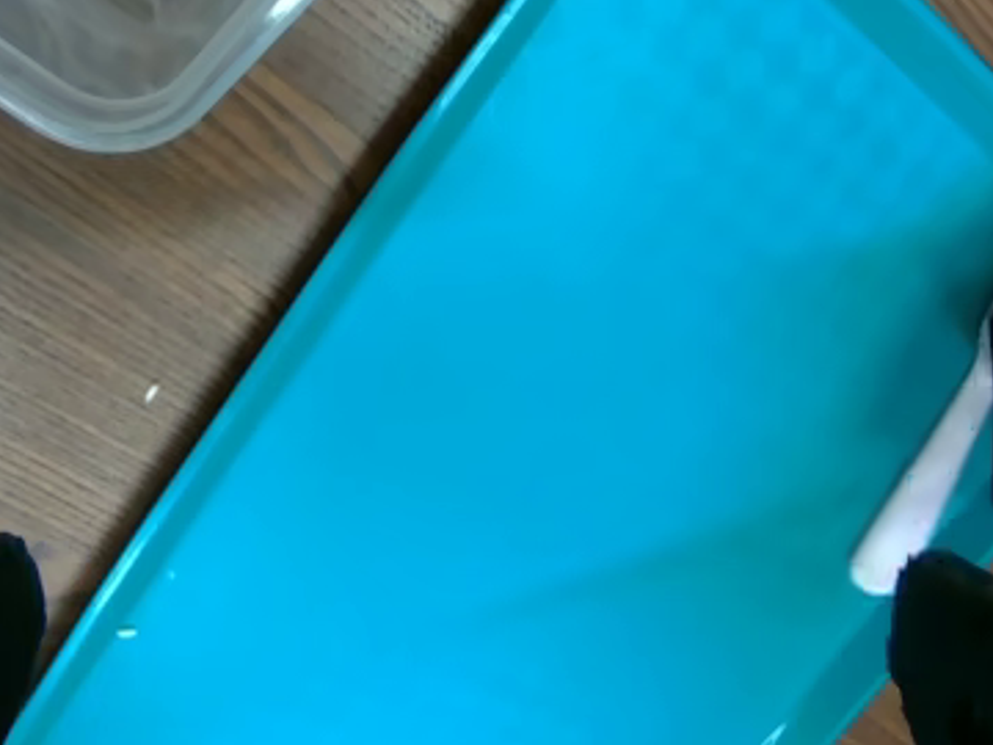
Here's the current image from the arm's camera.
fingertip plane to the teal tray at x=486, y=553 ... 17.3 cm
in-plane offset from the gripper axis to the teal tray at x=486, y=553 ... 0.7 cm to the right, 16.1 cm down
